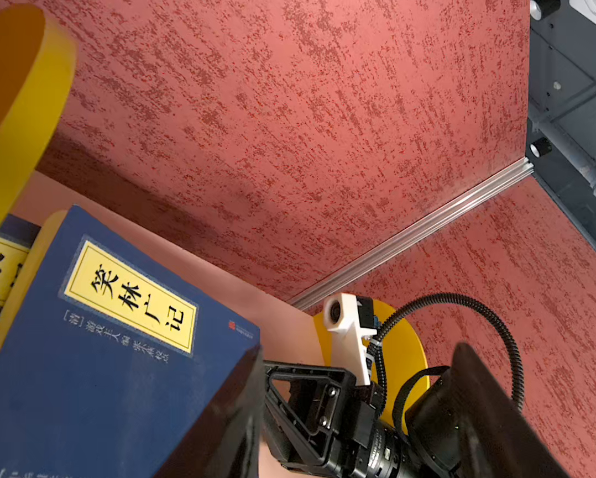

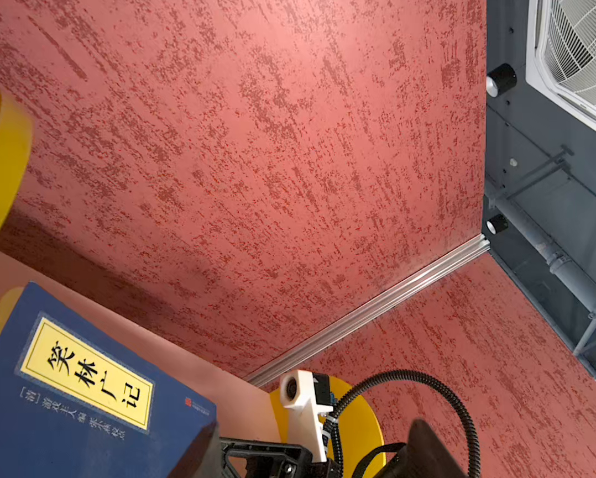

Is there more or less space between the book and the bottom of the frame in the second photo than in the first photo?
less
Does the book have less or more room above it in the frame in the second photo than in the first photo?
more
